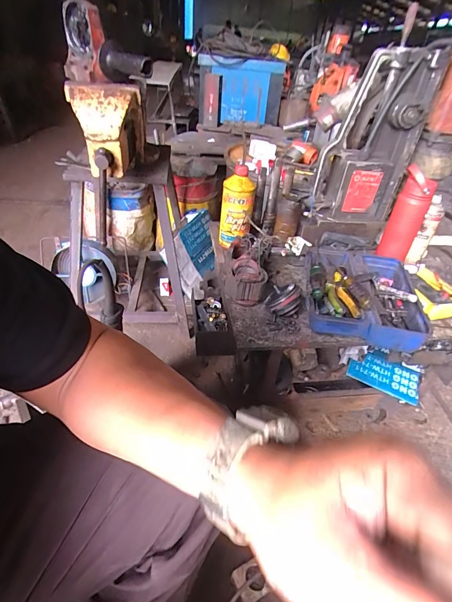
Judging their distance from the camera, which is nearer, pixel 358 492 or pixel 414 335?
pixel 358 492

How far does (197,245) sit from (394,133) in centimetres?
67.3

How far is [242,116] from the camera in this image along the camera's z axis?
2.303m

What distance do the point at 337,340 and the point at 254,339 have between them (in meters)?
0.181

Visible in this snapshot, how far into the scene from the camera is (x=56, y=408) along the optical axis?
313 mm

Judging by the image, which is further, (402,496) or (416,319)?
(416,319)

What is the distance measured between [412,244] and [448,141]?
28.1 cm

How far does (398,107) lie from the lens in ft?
2.887

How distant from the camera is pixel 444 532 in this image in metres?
0.121

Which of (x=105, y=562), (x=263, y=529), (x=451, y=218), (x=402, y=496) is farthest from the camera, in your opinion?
(x=451, y=218)

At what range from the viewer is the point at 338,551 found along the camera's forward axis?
0.127m

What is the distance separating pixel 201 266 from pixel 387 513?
1.123 metres

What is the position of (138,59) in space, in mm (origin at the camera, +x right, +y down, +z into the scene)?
(-158, -440, 616)

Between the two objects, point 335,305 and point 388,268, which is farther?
point 388,268

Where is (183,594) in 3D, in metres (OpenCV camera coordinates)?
(-0.056, 0.388, 0.447)

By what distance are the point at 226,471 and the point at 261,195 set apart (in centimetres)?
88.8

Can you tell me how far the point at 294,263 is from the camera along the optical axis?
95.6cm

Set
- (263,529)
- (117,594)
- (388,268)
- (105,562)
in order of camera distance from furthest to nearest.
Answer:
(388,268) > (117,594) > (105,562) > (263,529)

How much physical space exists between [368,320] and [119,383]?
0.548m

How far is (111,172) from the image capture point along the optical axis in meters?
0.730

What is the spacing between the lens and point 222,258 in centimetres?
95.1

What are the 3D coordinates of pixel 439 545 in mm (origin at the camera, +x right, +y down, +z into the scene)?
(76, 87, 121)

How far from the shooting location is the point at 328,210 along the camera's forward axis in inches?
38.47
